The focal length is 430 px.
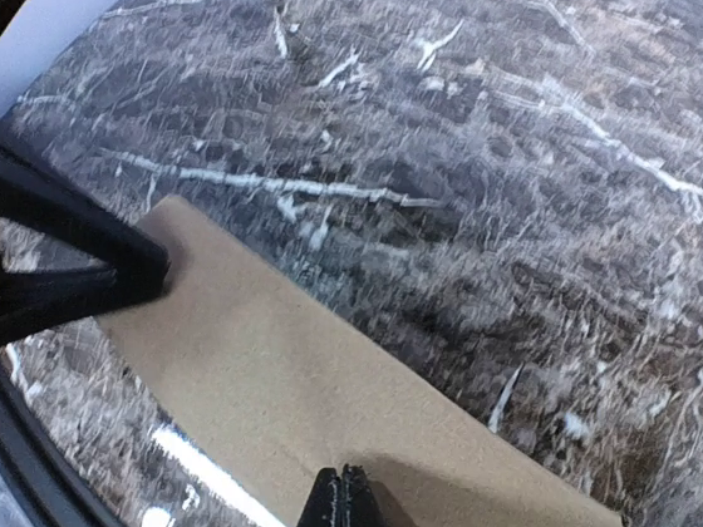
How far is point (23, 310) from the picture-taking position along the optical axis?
98mm

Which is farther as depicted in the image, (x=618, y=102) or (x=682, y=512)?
(x=618, y=102)

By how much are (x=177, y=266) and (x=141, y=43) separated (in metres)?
0.382

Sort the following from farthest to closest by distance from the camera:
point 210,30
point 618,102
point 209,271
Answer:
point 210,30, point 618,102, point 209,271

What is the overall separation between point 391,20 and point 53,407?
37.5 centimetres

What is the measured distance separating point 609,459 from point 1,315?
239 millimetres

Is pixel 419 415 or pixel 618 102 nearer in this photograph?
pixel 419 415

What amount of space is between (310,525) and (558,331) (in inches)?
6.38

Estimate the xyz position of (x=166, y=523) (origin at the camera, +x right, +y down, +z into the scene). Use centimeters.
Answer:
(-9.4, 13.3, 17.8)

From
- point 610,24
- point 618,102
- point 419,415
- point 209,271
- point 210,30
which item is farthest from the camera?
point 210,30

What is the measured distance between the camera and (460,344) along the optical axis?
196mm

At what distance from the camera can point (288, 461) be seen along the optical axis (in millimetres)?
102

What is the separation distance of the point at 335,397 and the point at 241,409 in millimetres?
26

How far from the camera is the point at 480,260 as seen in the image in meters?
0.212

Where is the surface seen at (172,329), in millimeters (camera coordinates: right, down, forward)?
(-54, 20, 121)

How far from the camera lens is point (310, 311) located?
120 millimetres

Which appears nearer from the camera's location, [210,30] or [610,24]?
[610,24]

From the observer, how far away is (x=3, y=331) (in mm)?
95

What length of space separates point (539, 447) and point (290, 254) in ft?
0.524

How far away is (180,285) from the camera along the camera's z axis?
12.7 centimetres

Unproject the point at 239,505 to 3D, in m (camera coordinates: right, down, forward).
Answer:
(-0.053, 0.115, 0.179)

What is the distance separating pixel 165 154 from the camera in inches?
11.36

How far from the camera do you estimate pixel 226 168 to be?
0.269 meters
